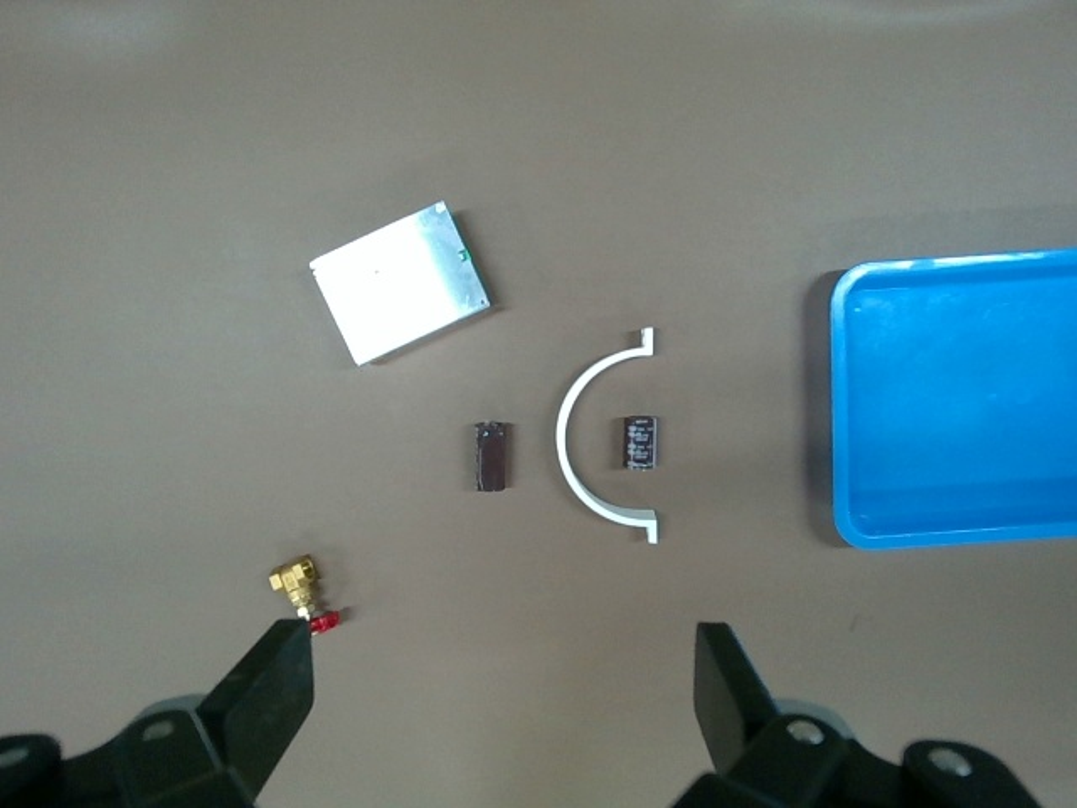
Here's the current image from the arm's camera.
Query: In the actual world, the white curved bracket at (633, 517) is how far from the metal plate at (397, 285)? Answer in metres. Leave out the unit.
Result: 0.299
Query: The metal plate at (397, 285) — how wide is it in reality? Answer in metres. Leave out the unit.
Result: 0.130
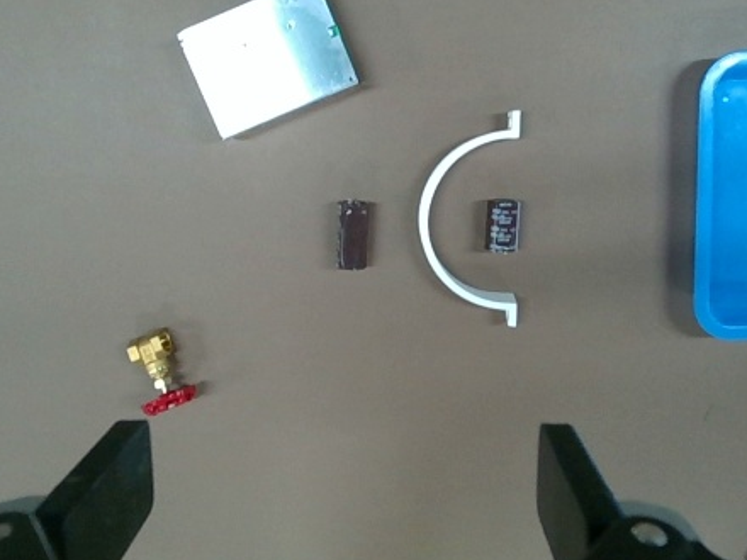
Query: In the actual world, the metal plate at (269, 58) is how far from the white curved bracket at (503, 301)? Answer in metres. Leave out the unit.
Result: 0.305
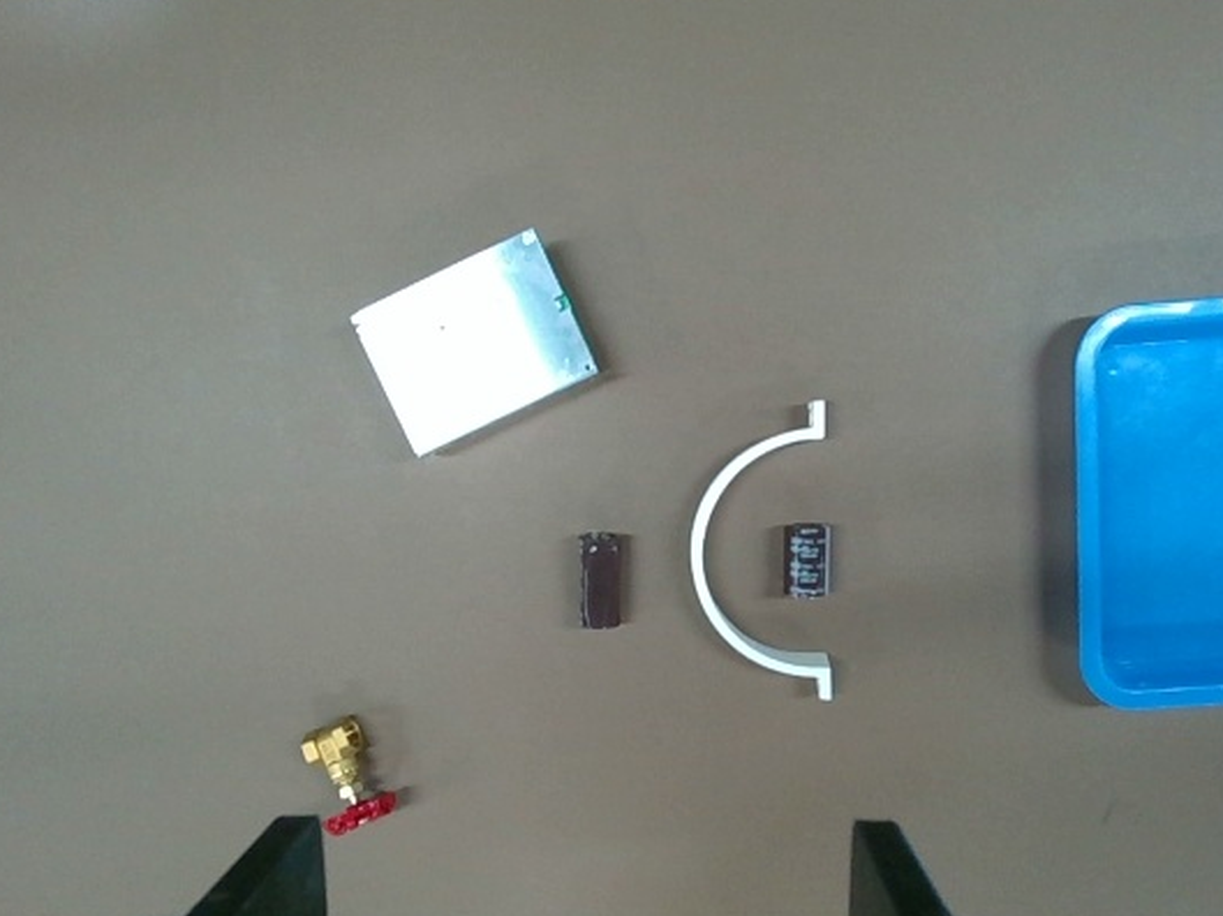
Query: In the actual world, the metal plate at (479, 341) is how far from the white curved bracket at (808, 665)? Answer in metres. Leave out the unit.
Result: 0.302
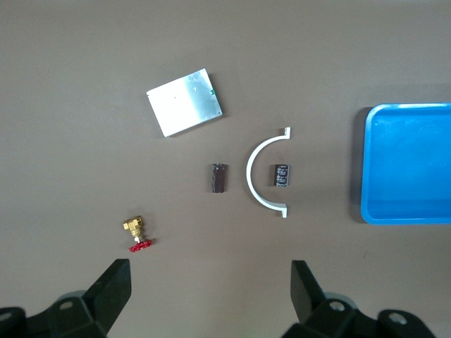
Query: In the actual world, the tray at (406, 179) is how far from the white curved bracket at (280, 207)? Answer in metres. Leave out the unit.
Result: 0.297
